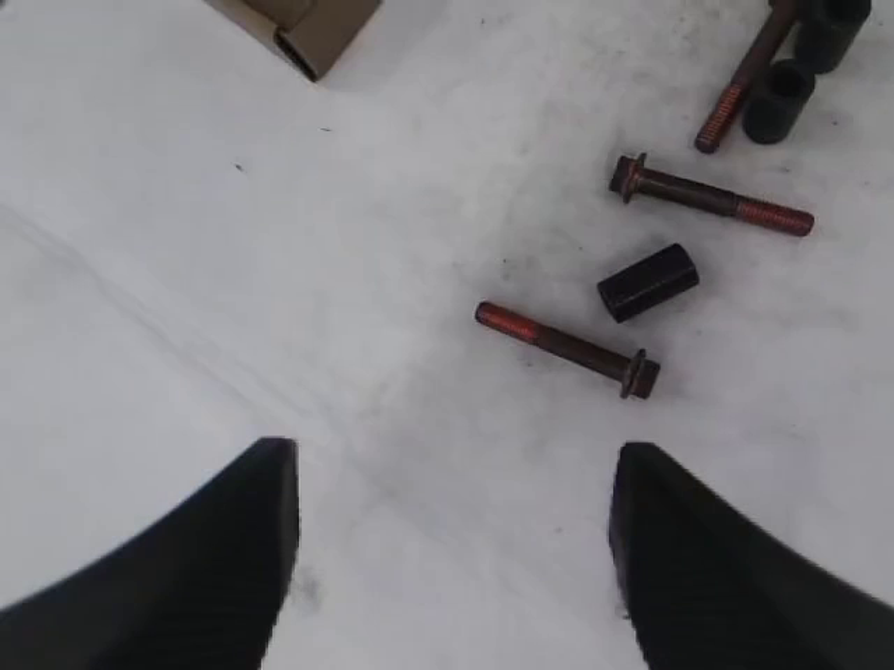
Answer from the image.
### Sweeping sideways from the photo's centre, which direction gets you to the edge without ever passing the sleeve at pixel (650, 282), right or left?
Left.

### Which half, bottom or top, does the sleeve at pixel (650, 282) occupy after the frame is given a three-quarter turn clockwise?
Top.

